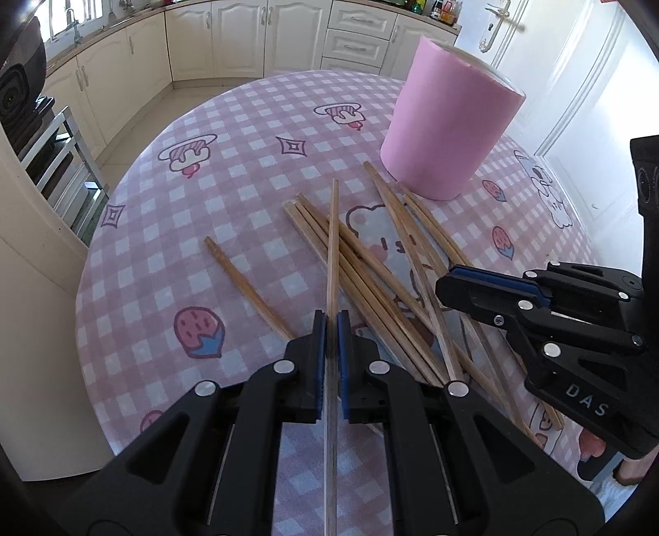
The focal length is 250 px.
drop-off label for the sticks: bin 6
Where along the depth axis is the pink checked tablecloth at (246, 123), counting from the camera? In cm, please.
Roughly 20.0cm
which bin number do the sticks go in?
bin 6
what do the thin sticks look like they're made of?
wood
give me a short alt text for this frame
Gripper holding a stick over a round kitchen table
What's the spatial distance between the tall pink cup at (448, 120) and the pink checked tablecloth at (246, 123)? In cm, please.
Roughly 16.8cm
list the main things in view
sticks, pink cup, checked tablecloth, black grippers, white cabinets, door, part of a hand
